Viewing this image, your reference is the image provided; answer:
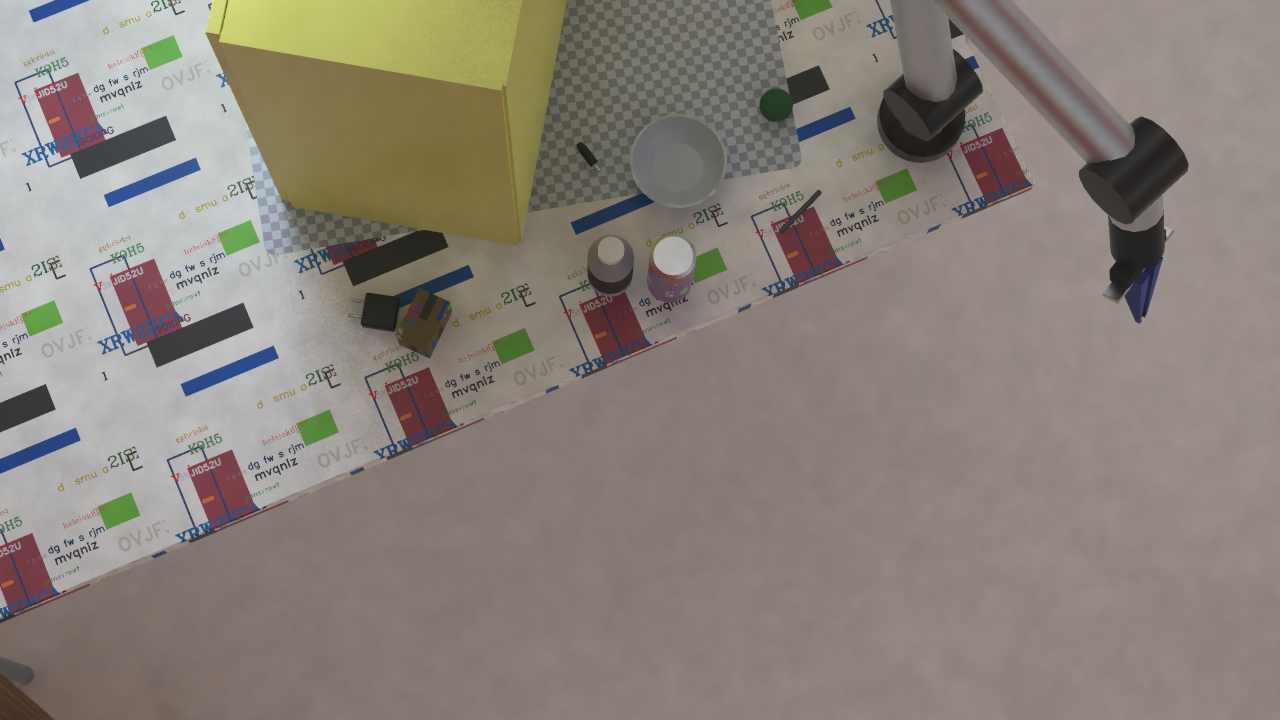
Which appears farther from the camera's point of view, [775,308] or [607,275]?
[775,308]

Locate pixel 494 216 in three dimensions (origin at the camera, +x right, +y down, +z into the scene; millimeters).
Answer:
(-165, -162, 2973)

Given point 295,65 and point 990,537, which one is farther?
point 990,537

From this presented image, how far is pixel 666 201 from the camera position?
10.142ft

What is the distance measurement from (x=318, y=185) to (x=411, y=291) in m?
0.189

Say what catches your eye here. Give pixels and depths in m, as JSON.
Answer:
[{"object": "plug", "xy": [588, 156], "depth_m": 3.110}, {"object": "box", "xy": [424, 323], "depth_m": 3.019}]

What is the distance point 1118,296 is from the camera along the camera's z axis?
9.469 ft

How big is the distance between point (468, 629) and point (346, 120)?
1.291m

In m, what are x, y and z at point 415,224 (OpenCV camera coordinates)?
(-0.263, -0.159, 3.081)

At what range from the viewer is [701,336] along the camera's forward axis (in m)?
3.887

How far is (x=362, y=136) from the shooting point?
272.7 cm

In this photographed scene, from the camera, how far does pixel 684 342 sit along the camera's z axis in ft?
12.745

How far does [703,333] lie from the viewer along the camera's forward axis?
3888 millimetres

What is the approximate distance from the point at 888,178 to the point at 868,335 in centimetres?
79.0

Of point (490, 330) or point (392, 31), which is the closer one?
point (392, 31)

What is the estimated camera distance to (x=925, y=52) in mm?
2874

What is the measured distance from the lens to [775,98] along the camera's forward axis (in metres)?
3.098

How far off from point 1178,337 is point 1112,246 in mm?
1081
